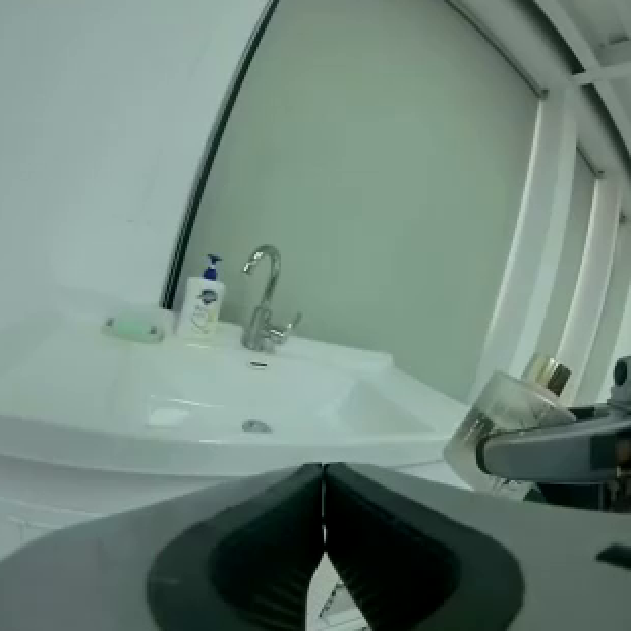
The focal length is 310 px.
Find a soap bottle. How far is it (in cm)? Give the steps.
Position in the image: (202, 302)
Edges: (193, 338), (214, 255)
Apparent span = sqrt((214 - 193)**2 + (338 - 255)**2) = 86 px
Physical span ~ 20.4 cm
Distance = focal length * physical span / apparent span = 310 * 20.4 / 86 = 73.5 cm
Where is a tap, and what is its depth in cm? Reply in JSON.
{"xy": [261, 334], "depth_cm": 78.6}
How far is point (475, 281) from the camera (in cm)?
145.9
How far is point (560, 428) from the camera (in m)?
0.14
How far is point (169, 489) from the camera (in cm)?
32.6
